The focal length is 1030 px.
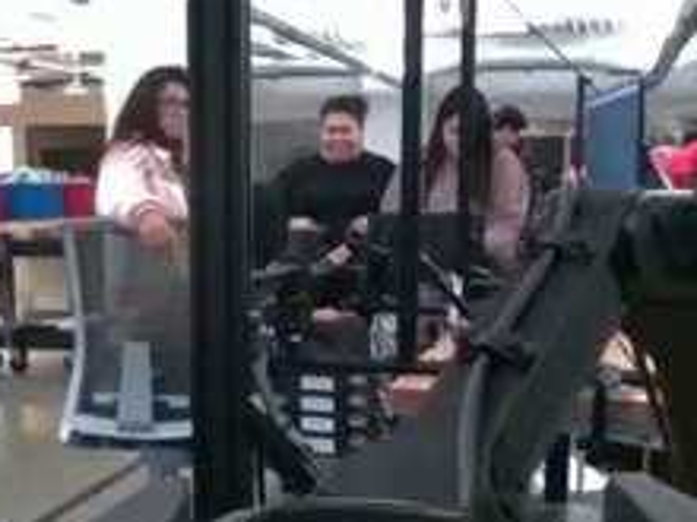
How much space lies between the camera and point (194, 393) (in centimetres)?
70.9

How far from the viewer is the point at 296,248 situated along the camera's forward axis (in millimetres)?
2227

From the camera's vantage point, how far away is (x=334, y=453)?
209.5cm

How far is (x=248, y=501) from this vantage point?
27.97 inches

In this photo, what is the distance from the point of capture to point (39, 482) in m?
3.940

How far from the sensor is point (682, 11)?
509.8 centimetres

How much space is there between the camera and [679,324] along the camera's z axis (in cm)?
49.4

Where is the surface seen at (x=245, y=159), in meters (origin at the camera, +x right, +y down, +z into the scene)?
(-0.070, -0.068, 0.704)

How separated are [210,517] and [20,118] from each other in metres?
5.038

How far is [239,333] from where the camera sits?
704 mm

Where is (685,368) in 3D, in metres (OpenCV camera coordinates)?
(0.166, 0.054, 0.511)

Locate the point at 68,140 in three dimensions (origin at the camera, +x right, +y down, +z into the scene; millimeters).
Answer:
(-1463, -621, 5384)

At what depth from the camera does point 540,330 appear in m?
0.407
